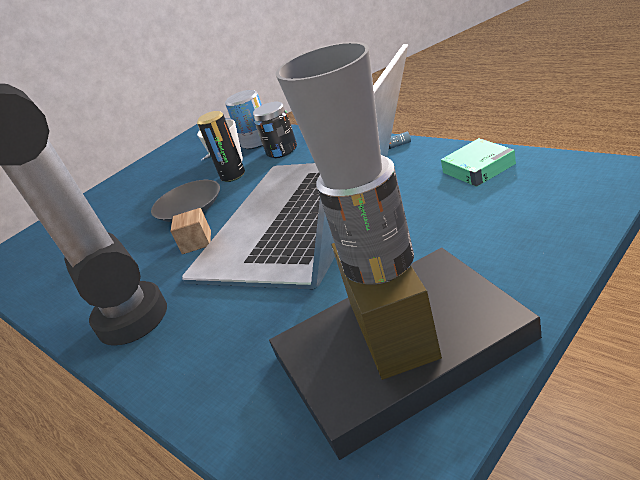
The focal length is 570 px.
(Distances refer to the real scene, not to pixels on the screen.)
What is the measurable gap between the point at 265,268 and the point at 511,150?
42.5cm

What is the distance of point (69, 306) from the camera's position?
0.927 m

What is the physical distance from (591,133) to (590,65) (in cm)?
84.5

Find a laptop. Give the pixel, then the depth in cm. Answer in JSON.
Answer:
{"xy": [287, 218], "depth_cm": 94.2}

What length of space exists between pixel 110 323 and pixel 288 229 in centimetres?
29.9

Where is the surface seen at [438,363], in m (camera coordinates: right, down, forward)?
(0.120, 0.125, 0.580)

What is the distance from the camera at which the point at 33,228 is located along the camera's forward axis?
1.230m

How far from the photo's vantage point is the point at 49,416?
2.085 meters

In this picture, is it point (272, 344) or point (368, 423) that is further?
point (272, 344)

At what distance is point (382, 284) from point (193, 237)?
477 mm

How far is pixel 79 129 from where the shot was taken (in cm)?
341.4

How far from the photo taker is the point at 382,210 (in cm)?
51.6

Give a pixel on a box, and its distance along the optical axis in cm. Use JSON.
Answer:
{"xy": [353, 375], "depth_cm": 59.8}

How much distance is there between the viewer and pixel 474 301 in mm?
639

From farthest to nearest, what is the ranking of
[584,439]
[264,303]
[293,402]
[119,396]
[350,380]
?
[584,439] > [264,303] > [119,396] > [293,402] > [350,380]

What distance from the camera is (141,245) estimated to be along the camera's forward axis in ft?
3.386

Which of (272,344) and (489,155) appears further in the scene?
(489,155)

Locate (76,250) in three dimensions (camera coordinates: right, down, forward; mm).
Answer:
(-312, 13, 736)

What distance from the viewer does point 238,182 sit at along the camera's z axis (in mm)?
1139
